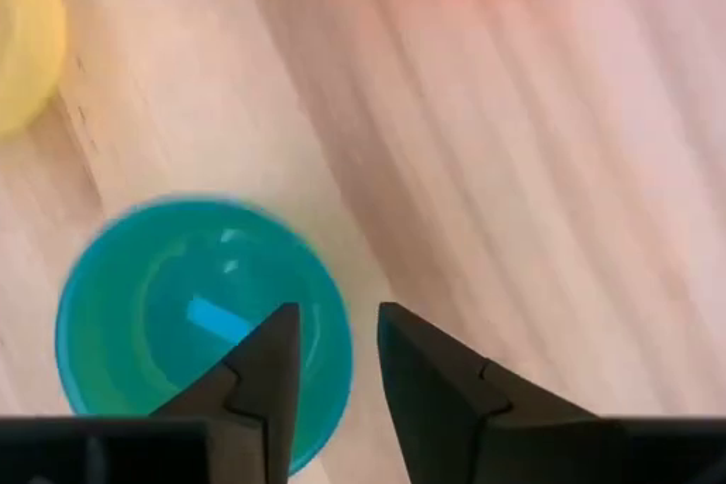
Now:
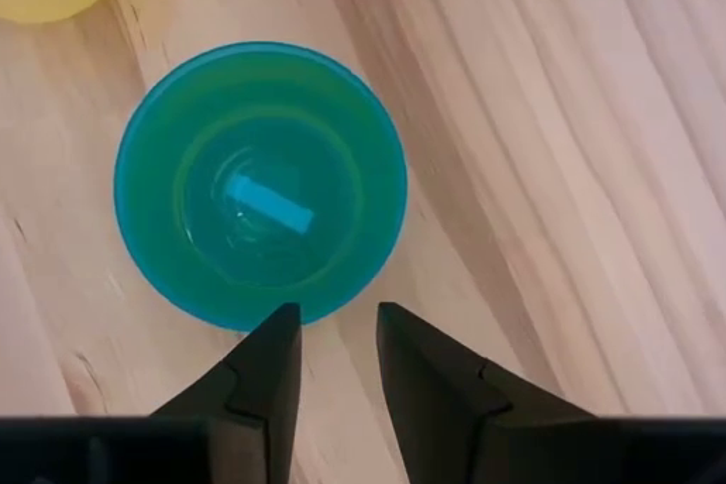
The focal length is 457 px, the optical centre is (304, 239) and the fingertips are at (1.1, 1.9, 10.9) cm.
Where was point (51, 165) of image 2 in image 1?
[21, 280]
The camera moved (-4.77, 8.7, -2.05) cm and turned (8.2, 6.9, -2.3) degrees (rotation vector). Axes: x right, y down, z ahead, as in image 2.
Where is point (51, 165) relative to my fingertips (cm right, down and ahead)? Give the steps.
In image 1: (21, 280)
Lens distortion: small
Corrected for the turn = (21, 280) rotated by (-8.2, -6.9, 2.3) degrees = (-73, 340)
Shift in y = 340 - 165 = 175 px
Pixels from centre = 340 - 239 = 101 px
Depth = (focal length · move down - pixels from centre · move ahead) / shift = (457 · 8.7 - 101 · (-2.05)) / 175 = (3975.9 - (-207.05)) / 175 = 4182.95 / 175 = 23.9 cm
Right of the camera = (x - centre x) · depth / focal length = (51 - 304) · 23.9 / 457 = -13.2 cm
Down from the camera = (y - centre y) · depth / focal length = (165 - 239) · 23.9 / 457 = -3.9 cm
Offset = (right, down, depth) - fingertips = (-13.2, -3.9, 23.9) - (1.1, 1.9, 10.9) = (-14.3, -5.8, 13.0) cm
Between the fingers? no
